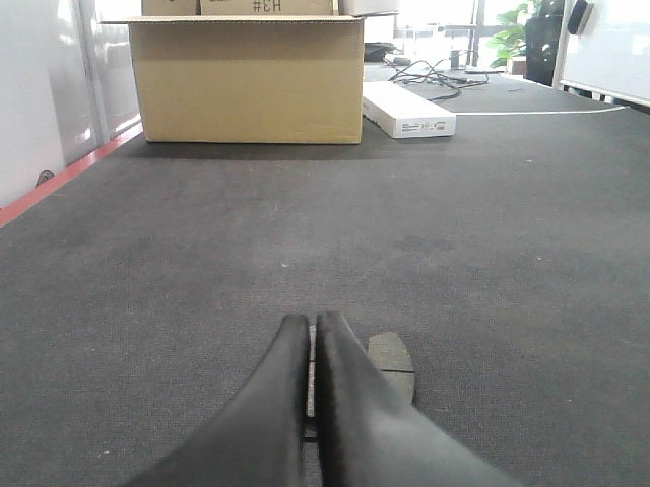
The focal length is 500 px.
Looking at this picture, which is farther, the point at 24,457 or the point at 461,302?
the point at 461,302

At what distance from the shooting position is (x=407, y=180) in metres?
0.82

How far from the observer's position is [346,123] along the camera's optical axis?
1029mm

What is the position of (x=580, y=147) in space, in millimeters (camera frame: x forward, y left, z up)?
(1001, -528, 147)

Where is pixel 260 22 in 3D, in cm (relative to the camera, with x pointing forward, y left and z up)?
(91.0, 9.3, 35.9)

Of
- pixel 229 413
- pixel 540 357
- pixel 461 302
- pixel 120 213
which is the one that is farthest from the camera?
pixel 120 213

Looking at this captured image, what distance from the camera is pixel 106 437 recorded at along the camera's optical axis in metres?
0.33

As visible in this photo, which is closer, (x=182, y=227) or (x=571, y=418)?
(x=571, y=418)

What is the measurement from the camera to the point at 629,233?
0.61 meters

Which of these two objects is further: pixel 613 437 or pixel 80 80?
pixel 80 80

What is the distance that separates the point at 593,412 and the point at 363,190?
480mm

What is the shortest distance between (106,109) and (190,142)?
9.47 inches

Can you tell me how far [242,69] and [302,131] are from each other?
0.17 m

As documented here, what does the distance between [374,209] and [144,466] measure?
18.31 inches

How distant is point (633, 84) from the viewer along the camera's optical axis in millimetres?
1425

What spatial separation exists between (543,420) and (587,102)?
4.552 ft

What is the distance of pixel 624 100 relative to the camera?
1.46 metres

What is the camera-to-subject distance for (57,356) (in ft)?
1.32

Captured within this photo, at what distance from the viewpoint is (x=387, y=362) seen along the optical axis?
14.78 inches

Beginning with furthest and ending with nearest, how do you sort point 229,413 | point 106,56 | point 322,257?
point 106,56 → point 322,257 → point 229,413

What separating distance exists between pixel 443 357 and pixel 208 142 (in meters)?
0.79

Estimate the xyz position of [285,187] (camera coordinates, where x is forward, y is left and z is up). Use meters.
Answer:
(0.795, 0.042, 0.055)

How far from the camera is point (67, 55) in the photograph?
983 millimetres
